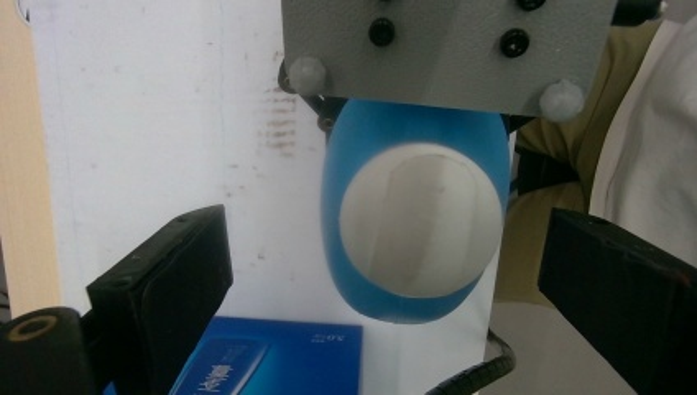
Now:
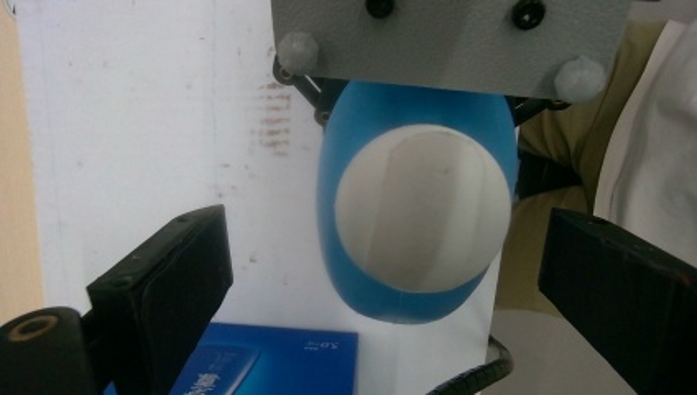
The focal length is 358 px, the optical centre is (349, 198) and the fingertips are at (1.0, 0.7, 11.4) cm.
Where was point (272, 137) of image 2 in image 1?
[278, 138]
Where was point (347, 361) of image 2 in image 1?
[353, 353]
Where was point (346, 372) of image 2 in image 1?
[351, 363]
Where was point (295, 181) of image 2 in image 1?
[300, 181]
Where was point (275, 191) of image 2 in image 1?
[282, 191]
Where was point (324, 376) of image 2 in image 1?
[331, 366]
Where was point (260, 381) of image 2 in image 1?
[271, 371]
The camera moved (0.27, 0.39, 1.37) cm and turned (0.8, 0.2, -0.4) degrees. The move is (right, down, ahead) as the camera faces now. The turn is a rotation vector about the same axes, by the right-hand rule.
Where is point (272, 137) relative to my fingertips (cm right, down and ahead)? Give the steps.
Match in image 1: (278, 138)
Lens distortion: small
Corrected for the turn = (278, 138) rotated by (-0.8, -0.2, 0.4) degrees = (277, 143)
Disparity in y = 143 − 137 = 6 px, too small to triangulate
Estimated depth ≈ 35.9 cm
Right of the camera = (x − centre x) × depth ÷ focal length = (272 − 349) × 35.9 ÷ 358 = -7.7 cm
Down from the camera = (y − centre y) × depth ÷ focal length = (137 − 198) × 35.9 ÷ 358 = -6.1 cm
From the fingertips = (right, down, depth) − fingertips = (-7.7, -6.1, 35.9) − (1.0, 0.7, 11.4) = (-8.7, -6.8, 24.5) cm
Between the fingers? no
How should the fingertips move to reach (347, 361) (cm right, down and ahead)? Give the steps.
Match in image 1: (353, 353)
Lens distortion: small
Corrected for the turn = (353, 353) rotated by (-0.8, -0.2, 0.4) degrees = (351, 359)
Disparity in x = 351 − 347 = 4 px, too small to triangulate
Estimated depth ≈ 33.9 cm
Right of the camera = (x − centre x) × depth ÷ focal length = (347 − 349) × 33.9 ÷ 358 = -0.2 cm
Down from the camera = (y − centre y) × depth ÷ focal length = (361 − 198) × 33.9 ÷ 358 = 15.4 cm
From the fingertips = (right, down, depth) − fingertips = (-0.2, 15.4, 33.9) − (1.0, 0.7, 11.4) = (-1.2, 14.7, 22.5) cm
Between the fingers? no
